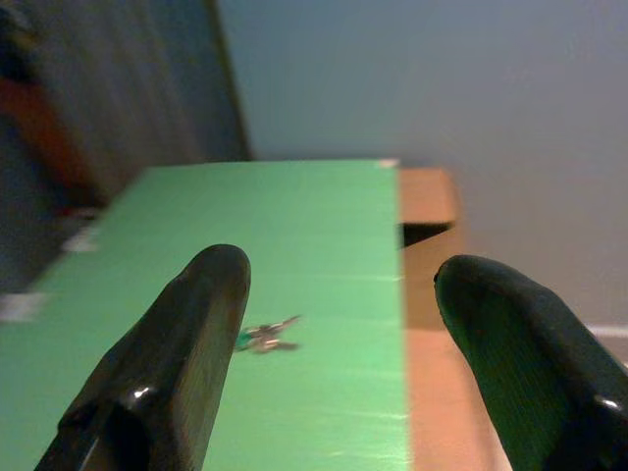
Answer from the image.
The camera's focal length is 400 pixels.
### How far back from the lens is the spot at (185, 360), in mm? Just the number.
61

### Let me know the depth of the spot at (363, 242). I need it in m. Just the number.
0.495

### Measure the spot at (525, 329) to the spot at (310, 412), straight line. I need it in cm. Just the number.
28.9

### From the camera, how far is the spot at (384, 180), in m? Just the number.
0.622

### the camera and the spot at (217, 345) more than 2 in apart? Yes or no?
Yes

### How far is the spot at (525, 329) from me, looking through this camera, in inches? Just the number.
2.6

